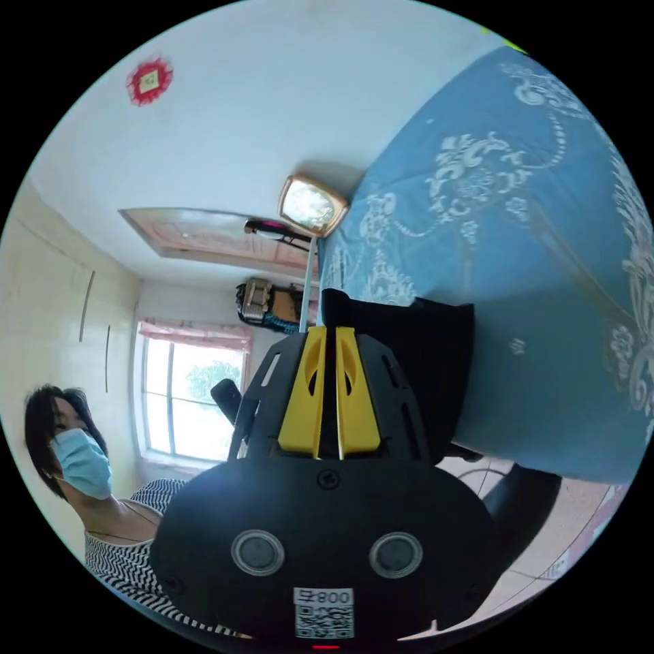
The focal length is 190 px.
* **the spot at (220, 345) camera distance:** 4.06 metres
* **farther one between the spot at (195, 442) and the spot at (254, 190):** the spot at (195, 442)
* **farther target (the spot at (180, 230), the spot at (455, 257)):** the spot at (180, 230)
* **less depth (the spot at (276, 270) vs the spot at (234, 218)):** the spot at (234, 218)
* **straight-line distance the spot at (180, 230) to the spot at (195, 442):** 5.08 metres
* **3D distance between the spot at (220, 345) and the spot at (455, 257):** 4.68 metres
